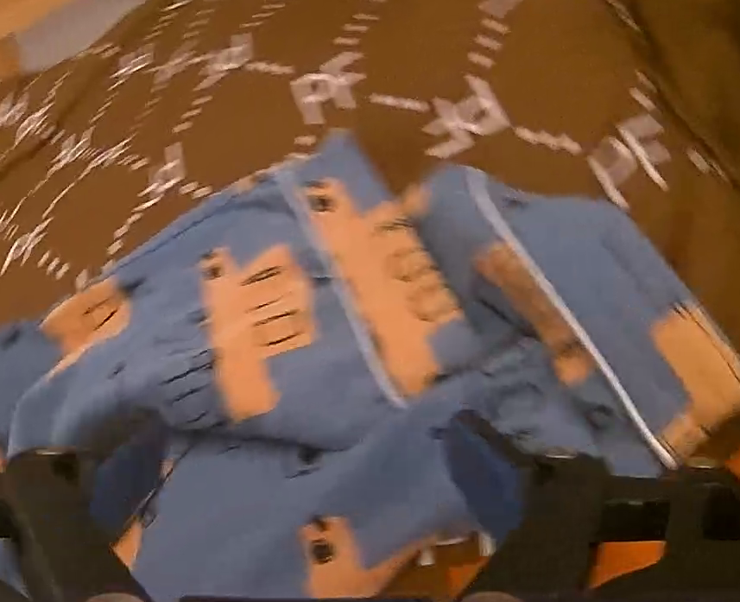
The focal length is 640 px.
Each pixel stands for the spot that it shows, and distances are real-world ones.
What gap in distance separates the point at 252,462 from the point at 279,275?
7.7cm

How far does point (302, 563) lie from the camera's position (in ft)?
0.580

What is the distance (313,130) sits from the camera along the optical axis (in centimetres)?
29.6

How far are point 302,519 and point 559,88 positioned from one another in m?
0.187

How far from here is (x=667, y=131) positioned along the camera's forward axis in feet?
0.713

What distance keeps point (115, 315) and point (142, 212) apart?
0.215 feet

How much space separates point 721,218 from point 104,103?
1.329ft

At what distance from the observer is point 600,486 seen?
0.086 meters

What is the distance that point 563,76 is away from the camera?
24.2cm

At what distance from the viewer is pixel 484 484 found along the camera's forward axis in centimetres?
10.5

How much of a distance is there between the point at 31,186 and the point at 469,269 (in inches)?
13.39

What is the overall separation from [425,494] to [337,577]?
35 millimetres

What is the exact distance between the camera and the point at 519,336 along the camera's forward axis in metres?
0.204

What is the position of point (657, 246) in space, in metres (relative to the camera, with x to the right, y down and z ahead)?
(0.095, -0.017, 0.198)

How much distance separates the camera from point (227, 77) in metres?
0.326

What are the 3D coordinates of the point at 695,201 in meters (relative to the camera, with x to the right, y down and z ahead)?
(0.112, -0.032, 0.198)

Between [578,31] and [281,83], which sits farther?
[281,83]

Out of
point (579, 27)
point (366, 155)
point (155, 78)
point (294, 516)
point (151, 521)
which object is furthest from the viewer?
point (155, 78)

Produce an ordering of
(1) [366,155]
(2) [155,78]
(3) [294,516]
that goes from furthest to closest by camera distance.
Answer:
(2) [155,78] → (1) [366,155] → (3) [294,516]

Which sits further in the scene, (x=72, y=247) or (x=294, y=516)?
(x=72, y=247)

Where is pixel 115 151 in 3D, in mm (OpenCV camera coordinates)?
(-155, -91, 366)

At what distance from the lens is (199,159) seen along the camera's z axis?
12.30 inches

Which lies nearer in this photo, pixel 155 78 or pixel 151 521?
pixel 151 521
